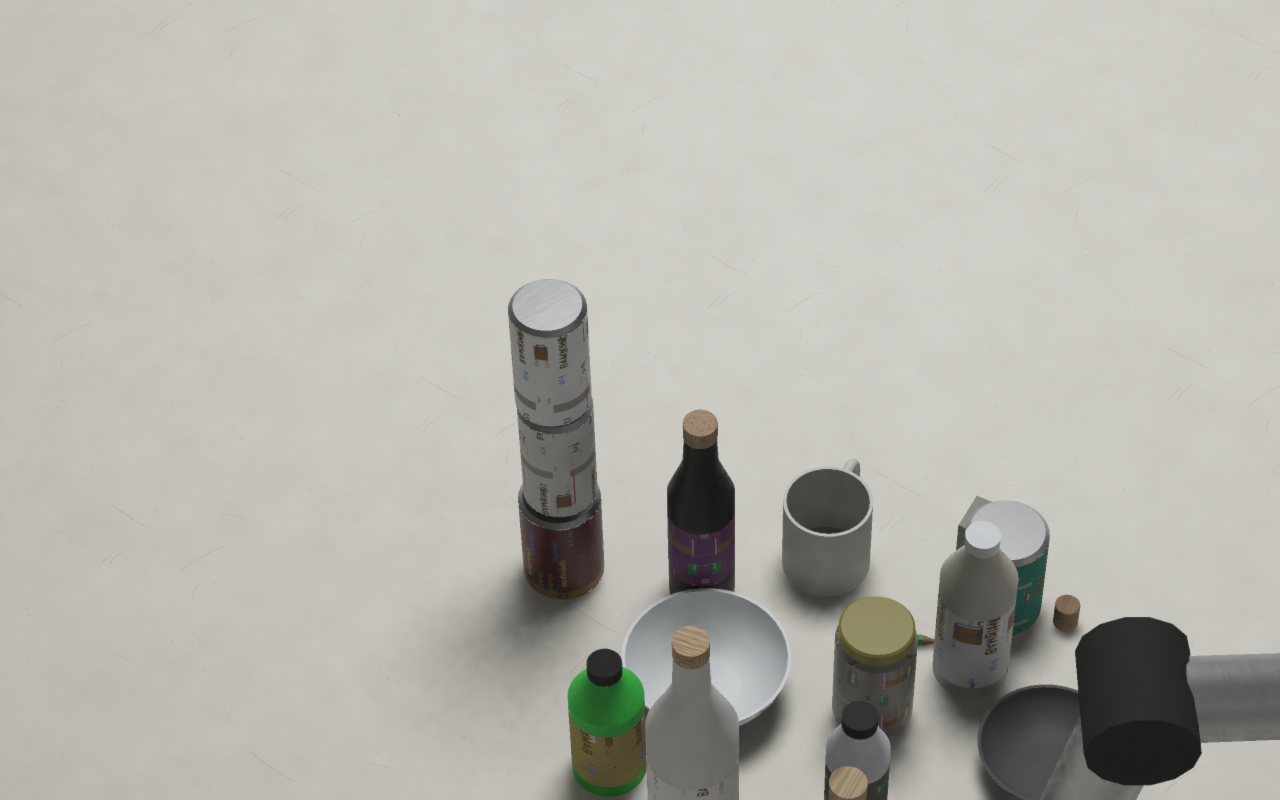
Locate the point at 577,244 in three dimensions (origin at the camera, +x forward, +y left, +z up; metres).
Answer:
(3.157, 0.062, 0.155)

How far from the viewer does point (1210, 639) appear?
282.4 centimetres

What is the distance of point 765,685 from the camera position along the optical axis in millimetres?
2783

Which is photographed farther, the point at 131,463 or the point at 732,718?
the point at 131,463

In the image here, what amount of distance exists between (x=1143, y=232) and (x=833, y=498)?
49.6cm

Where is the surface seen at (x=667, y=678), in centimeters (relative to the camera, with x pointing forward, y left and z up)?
(280.3, -2.4, -24.7)

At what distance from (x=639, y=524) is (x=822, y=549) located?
19.8 cm

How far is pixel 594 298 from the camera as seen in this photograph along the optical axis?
3.109m

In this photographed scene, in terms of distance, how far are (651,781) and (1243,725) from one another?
0.543 m

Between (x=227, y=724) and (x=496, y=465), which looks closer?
(x=227, y=724)

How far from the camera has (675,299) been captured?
3.106m

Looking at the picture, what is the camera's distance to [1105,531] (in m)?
2.906

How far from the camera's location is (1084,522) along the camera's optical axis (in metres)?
2.914

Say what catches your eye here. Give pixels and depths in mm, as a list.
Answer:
- can [559,465]: 2731 mm

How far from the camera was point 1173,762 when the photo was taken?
7.312 feet

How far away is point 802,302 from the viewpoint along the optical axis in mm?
3100

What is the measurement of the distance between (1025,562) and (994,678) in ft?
0.357

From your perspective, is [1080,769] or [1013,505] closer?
[1080,769]
